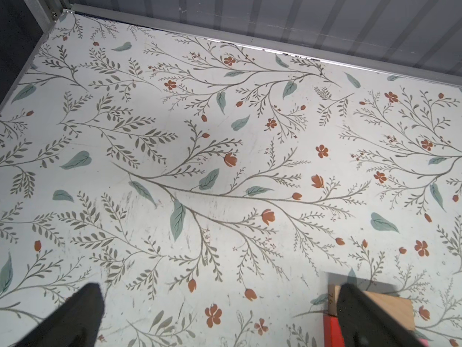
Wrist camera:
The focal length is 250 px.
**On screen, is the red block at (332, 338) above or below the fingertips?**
Below.

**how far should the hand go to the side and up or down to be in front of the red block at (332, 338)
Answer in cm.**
Right by 10.1 cm / down by 14.7 cm.

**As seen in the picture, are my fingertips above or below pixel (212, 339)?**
Above.

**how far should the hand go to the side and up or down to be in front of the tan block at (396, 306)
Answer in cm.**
Right by 16.8 cm / down by 13.6 cm.

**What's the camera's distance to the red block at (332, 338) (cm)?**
21.9 cm.

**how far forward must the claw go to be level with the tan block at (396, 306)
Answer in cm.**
8.5 cm.

